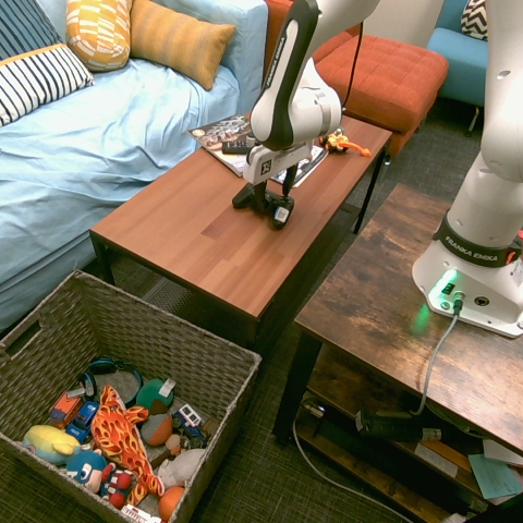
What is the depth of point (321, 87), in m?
0.786
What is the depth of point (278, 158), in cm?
94.6
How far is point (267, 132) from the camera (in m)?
0.755
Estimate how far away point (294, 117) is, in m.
0.731
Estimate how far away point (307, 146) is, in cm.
99.9
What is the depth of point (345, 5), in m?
0.620
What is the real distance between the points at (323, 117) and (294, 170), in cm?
26.0
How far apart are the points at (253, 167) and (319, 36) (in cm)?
31.1
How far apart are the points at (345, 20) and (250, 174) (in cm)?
36.1
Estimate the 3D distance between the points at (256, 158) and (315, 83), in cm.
18.8
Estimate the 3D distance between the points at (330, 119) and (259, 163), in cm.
18.3
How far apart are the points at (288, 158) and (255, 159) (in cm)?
10.9
